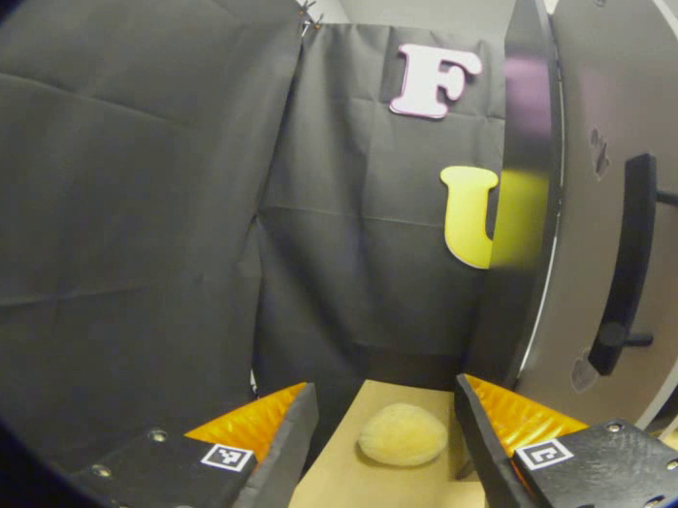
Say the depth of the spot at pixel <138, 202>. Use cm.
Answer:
around 53.2 centimetres
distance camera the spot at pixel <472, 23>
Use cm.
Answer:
around 179.0 centimetres
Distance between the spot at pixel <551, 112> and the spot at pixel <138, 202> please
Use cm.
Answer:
around 73.1 centimetres
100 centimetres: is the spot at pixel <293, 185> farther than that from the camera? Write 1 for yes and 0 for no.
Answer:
0
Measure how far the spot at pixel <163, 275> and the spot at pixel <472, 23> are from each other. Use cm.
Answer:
around 300.8 centimetres
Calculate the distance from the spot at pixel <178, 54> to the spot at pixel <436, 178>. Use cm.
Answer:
around 77.6 centimetres
